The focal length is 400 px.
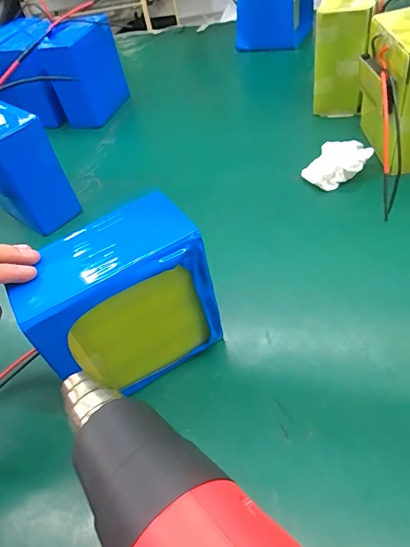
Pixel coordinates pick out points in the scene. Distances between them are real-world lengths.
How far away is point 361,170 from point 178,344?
0.343 meters

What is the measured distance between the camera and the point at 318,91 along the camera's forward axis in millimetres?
637

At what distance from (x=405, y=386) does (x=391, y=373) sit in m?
0.015

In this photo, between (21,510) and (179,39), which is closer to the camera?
(21,510)

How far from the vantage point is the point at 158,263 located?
0.965 feet

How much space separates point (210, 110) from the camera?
2.381ft

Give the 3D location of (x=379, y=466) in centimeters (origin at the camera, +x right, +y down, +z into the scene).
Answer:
(13.1, 14.5, 29.5)

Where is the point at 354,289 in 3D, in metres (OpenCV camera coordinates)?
(0.159, 0.018, 0.428)

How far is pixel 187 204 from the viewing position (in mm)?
549

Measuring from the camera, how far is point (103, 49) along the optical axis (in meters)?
0.754

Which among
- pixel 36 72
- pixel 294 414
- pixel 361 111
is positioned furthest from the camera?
pixel 36 72

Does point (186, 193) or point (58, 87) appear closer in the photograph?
point (186, 193)

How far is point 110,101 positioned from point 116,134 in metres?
0.092

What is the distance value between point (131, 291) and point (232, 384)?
136 mm

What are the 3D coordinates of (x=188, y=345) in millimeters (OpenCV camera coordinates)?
(-16, 68, 371)

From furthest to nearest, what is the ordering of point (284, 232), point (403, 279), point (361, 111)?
point (361, 111)
point (284, 232)
point (403, 279)

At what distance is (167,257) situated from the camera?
0.296 metres

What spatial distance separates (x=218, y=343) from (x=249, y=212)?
198 mm

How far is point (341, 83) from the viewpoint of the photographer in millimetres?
621

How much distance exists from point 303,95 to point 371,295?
45.0cm

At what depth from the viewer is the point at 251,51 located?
896mm

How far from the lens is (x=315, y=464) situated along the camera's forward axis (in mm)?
301
